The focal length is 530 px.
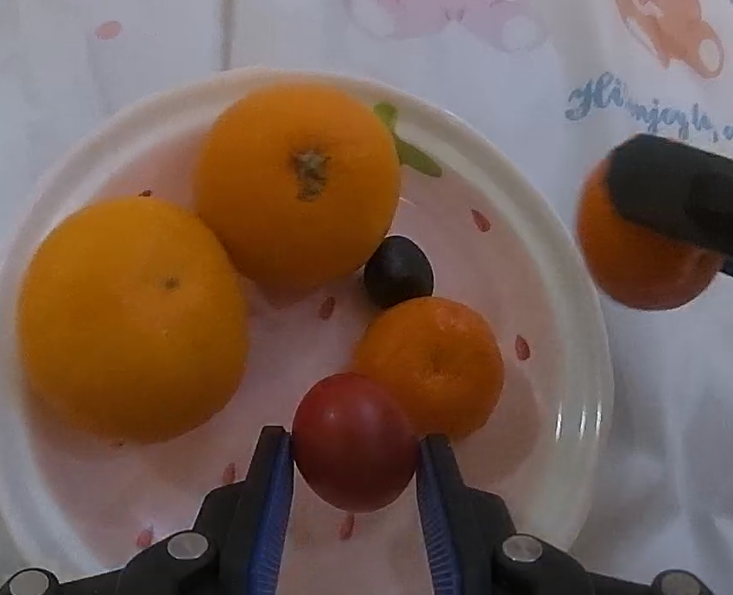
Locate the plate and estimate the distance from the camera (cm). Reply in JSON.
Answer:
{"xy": [573, 311], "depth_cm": 17.4}

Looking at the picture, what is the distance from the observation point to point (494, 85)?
21.2cm

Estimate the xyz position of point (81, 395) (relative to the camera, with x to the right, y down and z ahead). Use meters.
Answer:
(-0.067, 0.023, 0.111)

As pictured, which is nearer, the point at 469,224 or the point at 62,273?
the point at 62,273

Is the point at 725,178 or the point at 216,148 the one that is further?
the point at 216,148

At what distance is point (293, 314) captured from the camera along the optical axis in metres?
0.172

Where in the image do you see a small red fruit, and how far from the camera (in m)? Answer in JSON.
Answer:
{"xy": [353, 442], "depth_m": 0.111}

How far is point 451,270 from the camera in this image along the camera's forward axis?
186 mm

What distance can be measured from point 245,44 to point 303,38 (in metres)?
0.024

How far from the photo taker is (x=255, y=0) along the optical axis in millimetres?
192

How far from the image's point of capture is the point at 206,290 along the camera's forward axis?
12.3cm

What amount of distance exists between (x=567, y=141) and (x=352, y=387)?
0.511 feet

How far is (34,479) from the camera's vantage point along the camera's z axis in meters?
0.119

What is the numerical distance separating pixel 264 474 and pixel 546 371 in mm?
112

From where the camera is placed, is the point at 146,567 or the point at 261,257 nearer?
the point at 146,567

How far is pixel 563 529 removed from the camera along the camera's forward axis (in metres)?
0.145

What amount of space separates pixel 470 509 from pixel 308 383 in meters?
0.088

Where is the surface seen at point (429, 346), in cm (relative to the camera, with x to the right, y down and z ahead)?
(1.8, 1.4, 14.7)

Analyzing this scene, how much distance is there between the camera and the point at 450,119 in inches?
7.14
